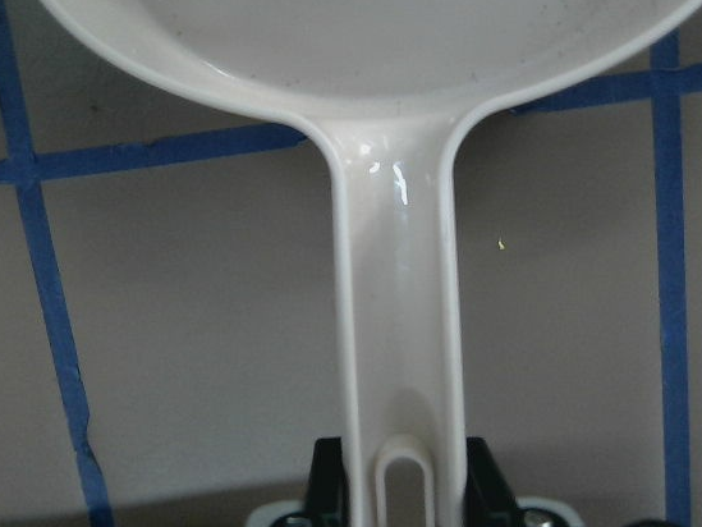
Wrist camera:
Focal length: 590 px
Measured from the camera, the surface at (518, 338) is 0.229 m away.
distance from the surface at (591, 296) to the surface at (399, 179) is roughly 0.119 m
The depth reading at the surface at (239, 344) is 0.233 m.
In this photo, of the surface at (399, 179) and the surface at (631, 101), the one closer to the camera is the surface at (399, 179).
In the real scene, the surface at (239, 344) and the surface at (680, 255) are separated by 0.171 m, point to point.
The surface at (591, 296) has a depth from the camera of 0.224 m.
